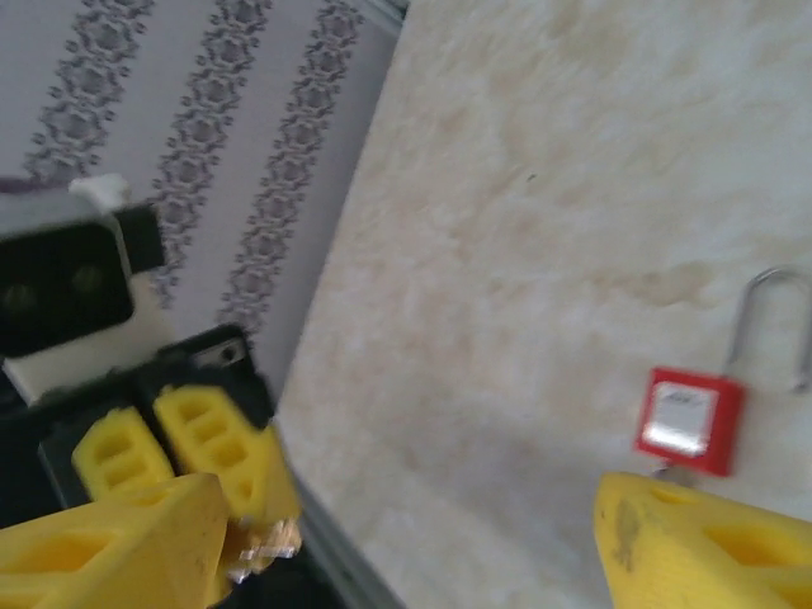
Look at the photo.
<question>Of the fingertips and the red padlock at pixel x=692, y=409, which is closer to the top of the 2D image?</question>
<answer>the red padlock at pixel x=692, y=409</answer>
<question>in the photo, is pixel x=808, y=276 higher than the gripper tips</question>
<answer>yes</answer>
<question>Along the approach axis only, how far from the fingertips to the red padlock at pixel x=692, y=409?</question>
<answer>0.121 m</answer>
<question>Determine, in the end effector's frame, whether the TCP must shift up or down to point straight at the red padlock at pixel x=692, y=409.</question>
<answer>down</answer>
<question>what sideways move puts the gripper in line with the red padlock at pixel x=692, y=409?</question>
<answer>0.135 m to the right</answer>
